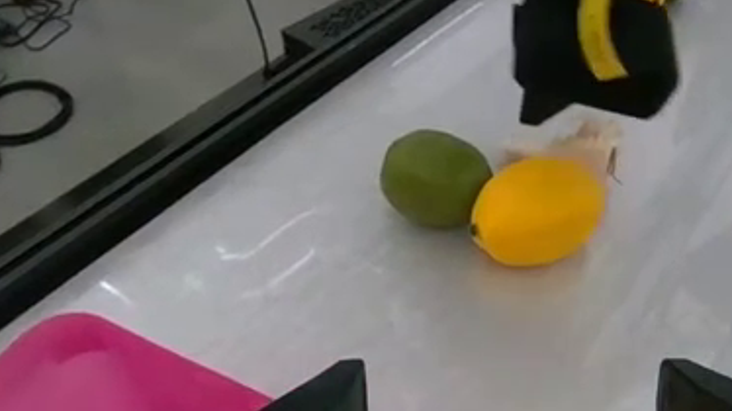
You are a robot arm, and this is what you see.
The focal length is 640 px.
**A hand reaching in from which edge of the photo is less likely to knock the yellow fruit located at (x=541, y=200), right or left?**
left

**Is the claim 'the yellow fruit located at (x=541, y=200) is not on the right side of the photo' correct?**
no

